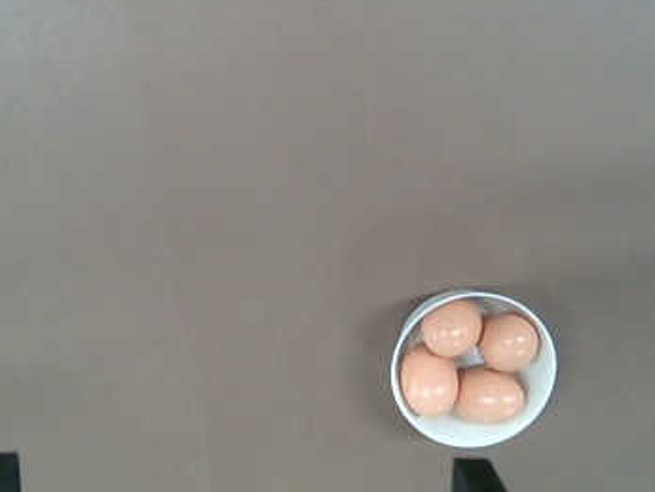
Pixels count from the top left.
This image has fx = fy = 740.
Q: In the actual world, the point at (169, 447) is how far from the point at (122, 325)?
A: Approx. 107mm
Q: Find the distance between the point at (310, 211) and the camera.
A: Approx. 548mm
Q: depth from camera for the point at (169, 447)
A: Approx. 588mm
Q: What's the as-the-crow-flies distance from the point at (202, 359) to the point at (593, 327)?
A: Approx. 302mm
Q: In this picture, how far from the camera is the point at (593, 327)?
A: Approx. 577mm
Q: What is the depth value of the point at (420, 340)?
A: Approx. 558mm
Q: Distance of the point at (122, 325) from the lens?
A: Approx. 564mm
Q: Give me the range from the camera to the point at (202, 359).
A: Approx. 572mm
